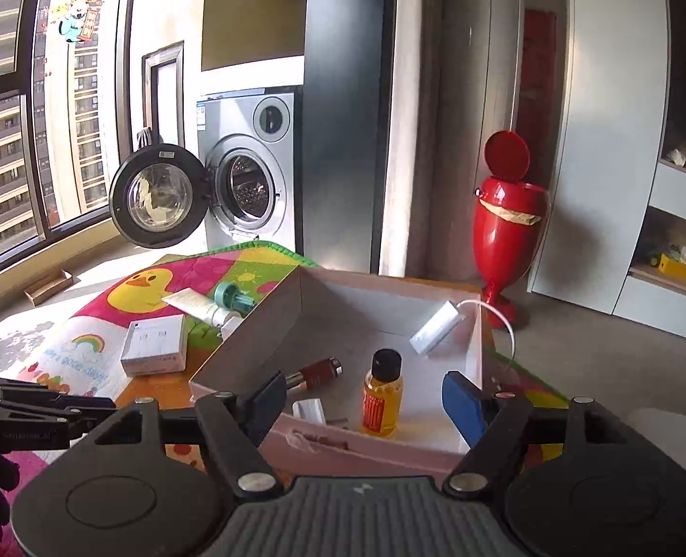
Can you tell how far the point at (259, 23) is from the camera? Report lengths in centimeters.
155.6 centimeters
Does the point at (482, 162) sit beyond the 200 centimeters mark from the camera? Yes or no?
No
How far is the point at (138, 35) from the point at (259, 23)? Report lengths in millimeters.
805 millimeters
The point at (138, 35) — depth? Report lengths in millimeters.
1549 millimeters
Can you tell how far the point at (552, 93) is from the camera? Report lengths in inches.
52.2 inches
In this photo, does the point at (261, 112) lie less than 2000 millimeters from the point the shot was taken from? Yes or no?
Yes
